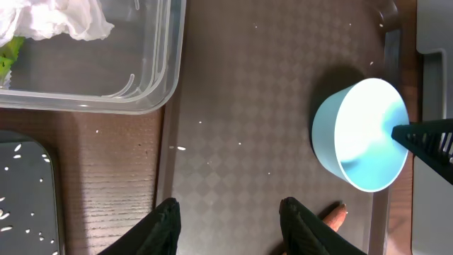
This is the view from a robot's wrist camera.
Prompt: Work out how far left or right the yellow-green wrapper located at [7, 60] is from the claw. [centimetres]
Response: Left by 13.6 cm.

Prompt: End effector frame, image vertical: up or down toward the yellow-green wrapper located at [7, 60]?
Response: Up.

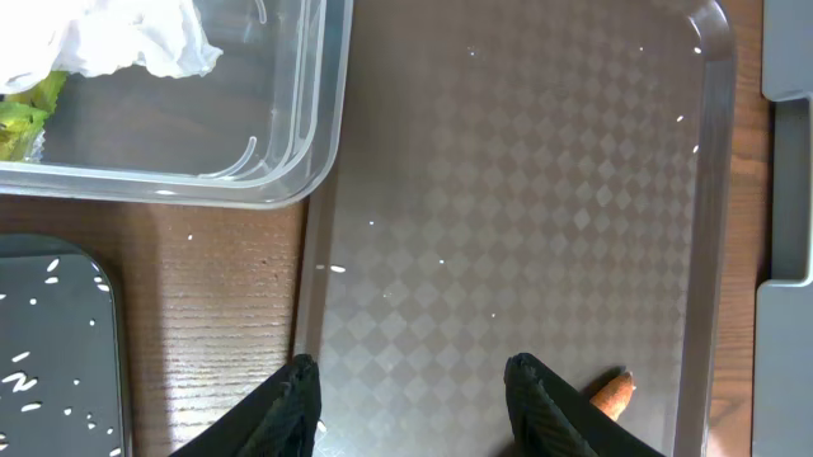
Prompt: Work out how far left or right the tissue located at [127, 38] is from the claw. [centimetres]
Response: Left by 9.3 cm.

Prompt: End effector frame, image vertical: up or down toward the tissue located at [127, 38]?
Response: Up.

